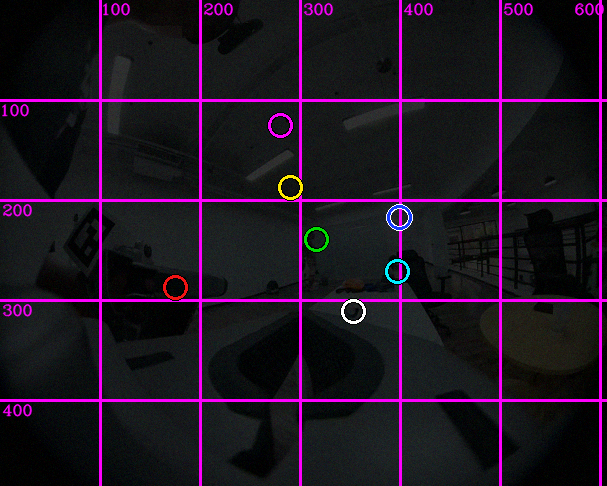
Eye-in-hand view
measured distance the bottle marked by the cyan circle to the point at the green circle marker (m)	5.40
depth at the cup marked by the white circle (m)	0.50
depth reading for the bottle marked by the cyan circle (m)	0.89
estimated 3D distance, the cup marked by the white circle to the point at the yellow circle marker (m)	5.26
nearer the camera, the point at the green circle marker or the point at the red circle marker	point at the red circle marker
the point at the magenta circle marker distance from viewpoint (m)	2.49
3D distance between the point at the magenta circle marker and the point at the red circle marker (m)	3.41
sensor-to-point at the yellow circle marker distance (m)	5.21
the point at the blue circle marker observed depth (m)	4.60
